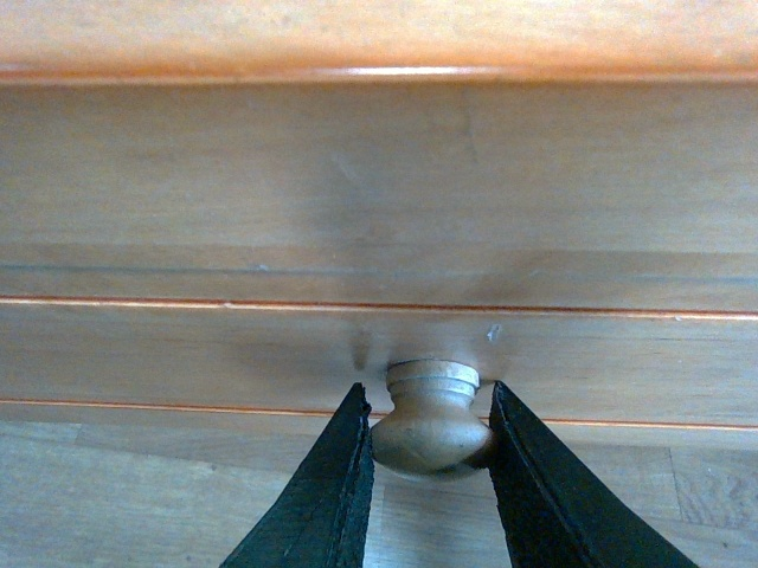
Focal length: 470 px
**Judging by the image, how wide do you think the small round knob is, in mm? A rough figure will do. Answer in JSON.**
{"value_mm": 18}

**What distance is the small round knob from the camera at, in mm? A rough figure will do. Answer in JSON.**
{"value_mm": 82}

